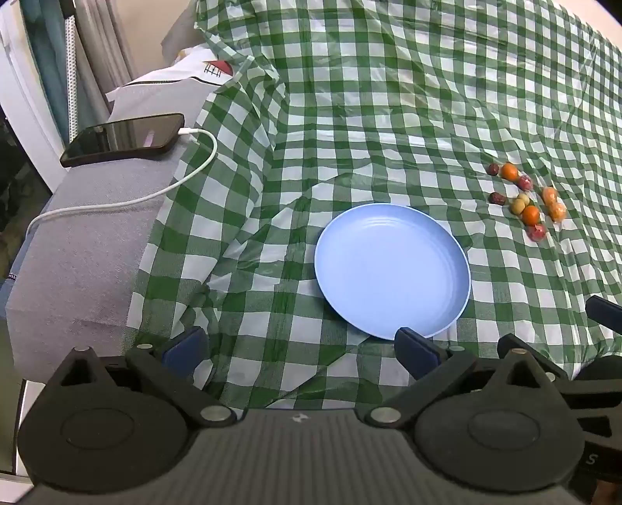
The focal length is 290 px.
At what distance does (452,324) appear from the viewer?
31.1cm

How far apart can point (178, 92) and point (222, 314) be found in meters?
0.330

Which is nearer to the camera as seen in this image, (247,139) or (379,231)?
(379,231)

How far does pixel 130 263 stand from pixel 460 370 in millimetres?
243

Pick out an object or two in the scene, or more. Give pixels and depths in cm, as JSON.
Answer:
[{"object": "blue plate", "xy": [393, 272], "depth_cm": 35.2}, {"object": "checked cloth", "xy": [389, 117], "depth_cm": 53.5}, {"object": "fruits", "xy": [525, 198], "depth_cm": 40.5}]

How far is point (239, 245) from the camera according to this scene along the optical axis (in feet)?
1.198

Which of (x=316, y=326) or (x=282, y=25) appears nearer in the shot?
(x=316, y=326)

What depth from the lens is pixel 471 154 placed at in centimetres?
48.6

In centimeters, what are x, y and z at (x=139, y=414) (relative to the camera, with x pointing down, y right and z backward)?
(3.6, -3.8, -5.3)

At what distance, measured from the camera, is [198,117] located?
1.113ft

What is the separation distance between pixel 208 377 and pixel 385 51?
0.655m

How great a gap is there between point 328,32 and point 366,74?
0.413 feet

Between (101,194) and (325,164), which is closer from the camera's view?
(101,194)

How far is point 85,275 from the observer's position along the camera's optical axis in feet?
0.623

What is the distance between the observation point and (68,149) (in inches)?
10.04

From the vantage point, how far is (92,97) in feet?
1.794

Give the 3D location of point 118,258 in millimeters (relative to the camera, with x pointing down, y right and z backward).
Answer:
(-1, -157, -212)

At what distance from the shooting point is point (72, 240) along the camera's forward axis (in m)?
0.200
